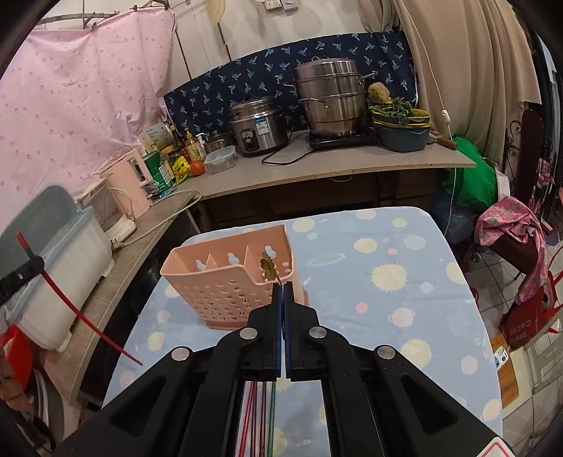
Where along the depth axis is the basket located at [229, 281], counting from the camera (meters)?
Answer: 0.26 meters.
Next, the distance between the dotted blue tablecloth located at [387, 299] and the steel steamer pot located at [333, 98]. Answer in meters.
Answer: 0.70 meters.
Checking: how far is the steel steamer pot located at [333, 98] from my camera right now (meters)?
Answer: 0.66 meters.
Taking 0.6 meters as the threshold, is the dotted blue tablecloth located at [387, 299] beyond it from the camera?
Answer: No.
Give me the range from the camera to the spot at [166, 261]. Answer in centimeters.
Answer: 29 centimeters.
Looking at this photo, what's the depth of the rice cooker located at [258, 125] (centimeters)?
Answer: 85 centimeters.
